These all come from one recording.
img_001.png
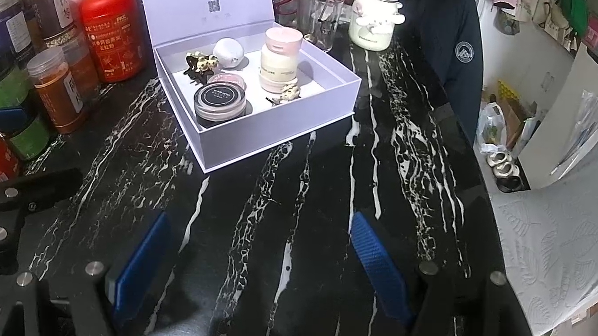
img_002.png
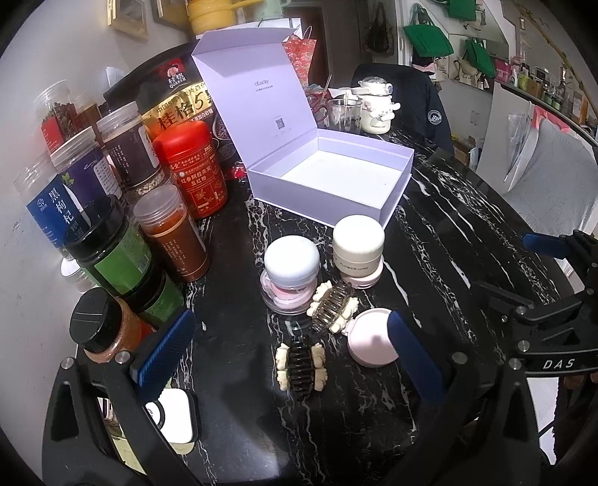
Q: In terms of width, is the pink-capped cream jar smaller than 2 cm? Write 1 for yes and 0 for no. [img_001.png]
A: 0
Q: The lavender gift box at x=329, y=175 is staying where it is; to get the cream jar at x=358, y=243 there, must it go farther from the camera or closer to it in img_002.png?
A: Farther.
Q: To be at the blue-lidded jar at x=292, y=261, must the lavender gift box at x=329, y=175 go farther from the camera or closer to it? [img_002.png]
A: Closer.
